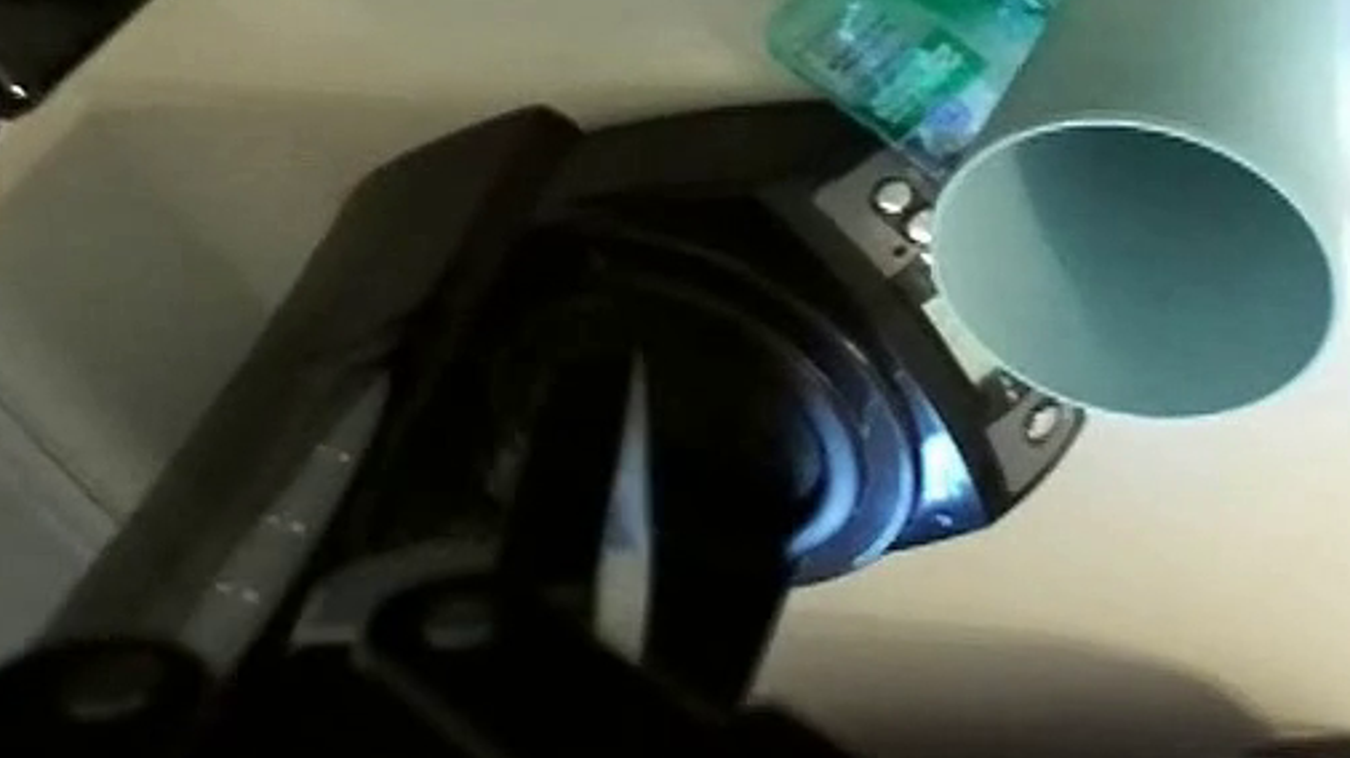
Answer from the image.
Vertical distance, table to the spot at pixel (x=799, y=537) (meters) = 0.050
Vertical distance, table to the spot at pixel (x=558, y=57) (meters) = 0.000
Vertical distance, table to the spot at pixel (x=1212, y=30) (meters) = 0.090
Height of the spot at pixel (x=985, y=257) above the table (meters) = 0.117
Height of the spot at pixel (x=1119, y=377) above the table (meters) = 0.116
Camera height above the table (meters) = 0.426
